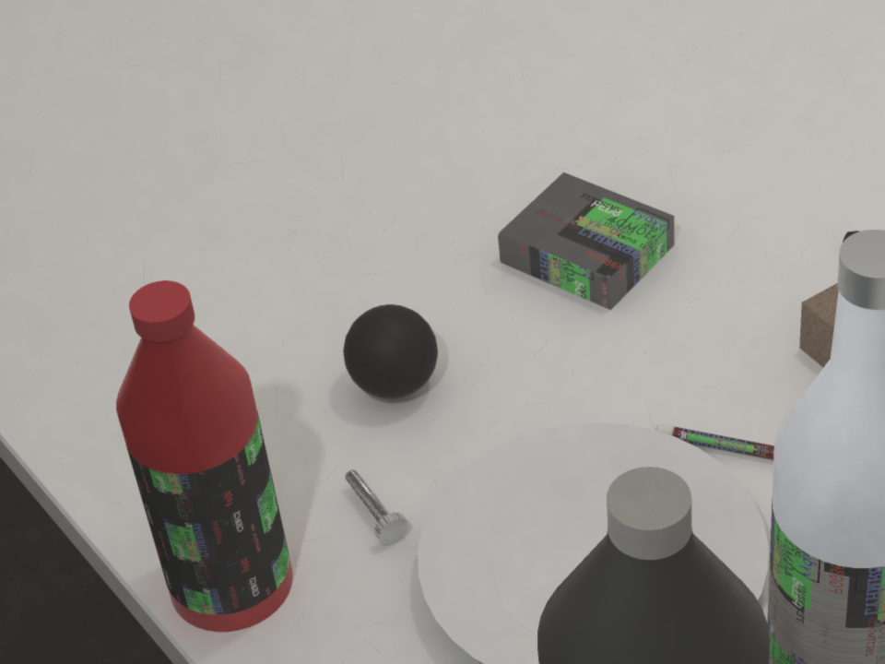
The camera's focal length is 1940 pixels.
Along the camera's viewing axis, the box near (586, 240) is 48.3 in out.
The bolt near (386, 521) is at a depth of 42.5 in.
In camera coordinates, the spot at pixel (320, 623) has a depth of 41.5 in.
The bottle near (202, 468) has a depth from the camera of 38.2 in.
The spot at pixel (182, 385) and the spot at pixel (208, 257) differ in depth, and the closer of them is the spot at pixel (182, 385).
